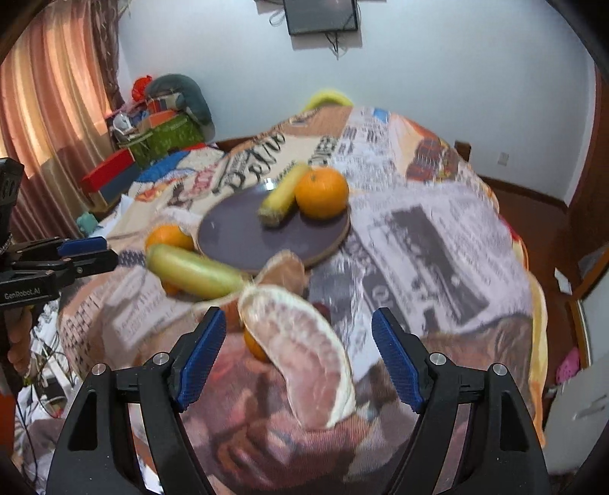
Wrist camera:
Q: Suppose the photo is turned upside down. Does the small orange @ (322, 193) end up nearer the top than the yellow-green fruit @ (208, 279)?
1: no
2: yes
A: 1
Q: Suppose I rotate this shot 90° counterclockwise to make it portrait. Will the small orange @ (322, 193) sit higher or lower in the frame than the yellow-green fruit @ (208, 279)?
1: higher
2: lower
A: 1
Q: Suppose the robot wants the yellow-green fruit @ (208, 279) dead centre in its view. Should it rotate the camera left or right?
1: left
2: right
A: 1
